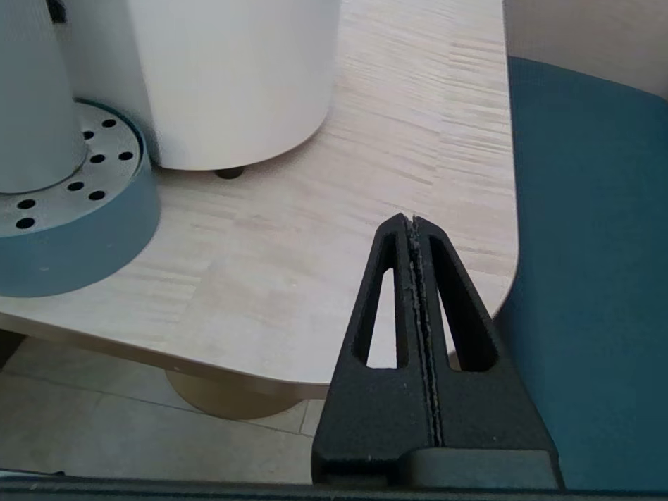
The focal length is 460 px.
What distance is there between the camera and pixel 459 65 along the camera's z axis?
461 mm

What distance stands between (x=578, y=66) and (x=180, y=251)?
1.207 meters

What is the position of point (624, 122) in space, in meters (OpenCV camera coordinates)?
(0.628, -0.276, 0.928)

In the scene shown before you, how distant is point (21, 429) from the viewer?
919mm

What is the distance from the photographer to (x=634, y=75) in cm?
109.1

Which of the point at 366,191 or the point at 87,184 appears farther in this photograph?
the point at 366,191

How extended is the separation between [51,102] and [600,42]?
48.79 inches

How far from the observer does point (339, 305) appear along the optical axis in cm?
25.3

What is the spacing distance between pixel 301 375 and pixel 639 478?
47.0 centimetres

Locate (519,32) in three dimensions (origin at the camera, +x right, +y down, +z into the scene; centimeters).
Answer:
(46.5, -54.6, 109.5)

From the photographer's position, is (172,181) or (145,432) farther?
(145,432)

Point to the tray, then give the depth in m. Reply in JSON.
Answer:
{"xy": [41, 234], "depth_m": 0.214}

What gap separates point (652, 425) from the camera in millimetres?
509

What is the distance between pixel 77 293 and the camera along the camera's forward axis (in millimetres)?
244

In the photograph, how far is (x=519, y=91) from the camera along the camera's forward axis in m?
0.984

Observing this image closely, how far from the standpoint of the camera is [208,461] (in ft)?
2.910

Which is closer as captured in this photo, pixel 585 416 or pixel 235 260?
pixel 235 260

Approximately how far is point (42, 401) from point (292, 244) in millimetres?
930
